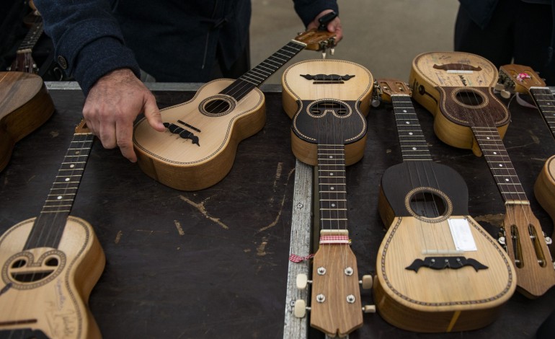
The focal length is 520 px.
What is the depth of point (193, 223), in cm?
76.4
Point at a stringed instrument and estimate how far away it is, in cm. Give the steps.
Position in the image: (329, 148)
Endpoints: (325, 60), (338, 335)
Span in the image = √((338 - 325)² + (335 - 60)²) = 275 px
Physical span ≈ 42.5 cm
Distance from the camera = focal length × physical span / span in the image = 520 × 42.5 / 275 = 80.4 cm
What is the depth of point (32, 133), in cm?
90.7
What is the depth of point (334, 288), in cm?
64.5
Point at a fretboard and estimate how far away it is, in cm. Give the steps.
Position in the image: (61, 194)
Endpoints: (40, 246), (87, 133)
Span in the image = √((87 - 40)² + (246 - 133)²) = 122 px
Physical span ≈ 17.4 cm
Distance from the camera = focal length × physical span / span in the image = 520 × 17.4 / 122 = 74.2 cm
